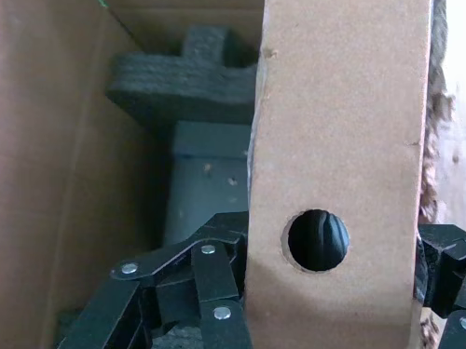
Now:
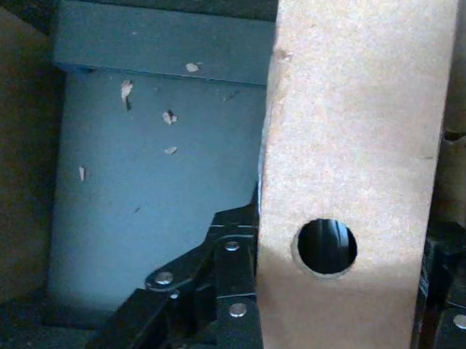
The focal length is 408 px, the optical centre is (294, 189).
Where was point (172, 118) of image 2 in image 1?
[234, 182]
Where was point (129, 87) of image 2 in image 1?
[209, 165]
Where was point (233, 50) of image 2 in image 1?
hidden
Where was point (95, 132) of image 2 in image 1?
[190, 190]
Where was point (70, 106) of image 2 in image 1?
[177, 175]
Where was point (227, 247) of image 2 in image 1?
on the gripper
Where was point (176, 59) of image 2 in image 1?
[237, 150]
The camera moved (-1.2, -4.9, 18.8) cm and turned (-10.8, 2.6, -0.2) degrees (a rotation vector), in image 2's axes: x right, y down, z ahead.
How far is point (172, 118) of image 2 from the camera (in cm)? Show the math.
Match in image 1: (234, 182)
Lens distortion: small
With the camera's turn undone = (234, 182) rotated by (10.8, -2.6, 0.2) degrees = (214, 103)
Parallax in x = 214 − 172 = 42 px
Pixels from centre = 214 − 294 = -80 px
Depth = (focal length × move right − pixels from centre × move ahead) ÷ parallax = (408 × (-1.2) − (-80) × 18.8) ÷ 42 = (-489.6 − (-1504)) ÷ 42 = 1014.4 ÷ 42 = 24.2 cm
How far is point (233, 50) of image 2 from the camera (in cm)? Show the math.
Match in image 1: hidden, so can't triangulate
Depth by eye ≈ 23.8 cm
